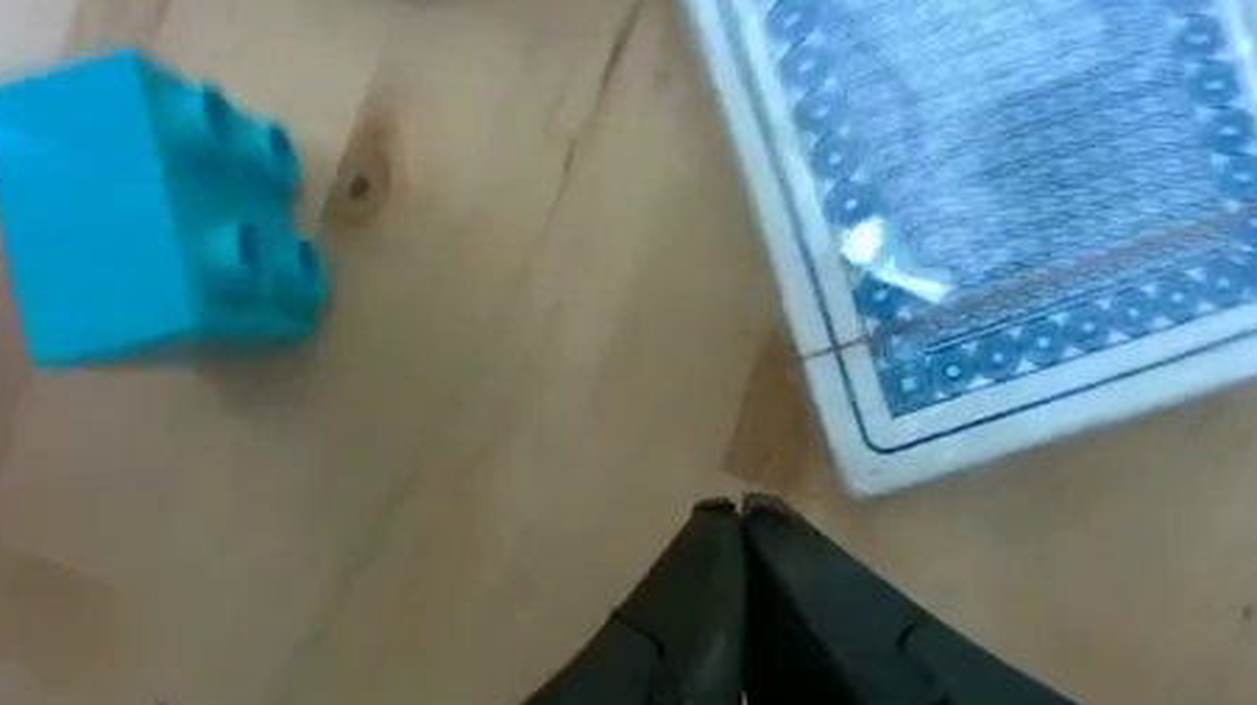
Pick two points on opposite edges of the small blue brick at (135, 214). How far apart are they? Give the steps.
True span ≈ 3.7 cm
Endpoints: (4, 246), (300, 175)
Span in the image = sqrt((300 - 4)^2 + (246 - 175)^2) = 304 px
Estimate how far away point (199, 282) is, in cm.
9.4
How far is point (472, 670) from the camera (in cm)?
12.6
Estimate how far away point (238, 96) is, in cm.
12.7
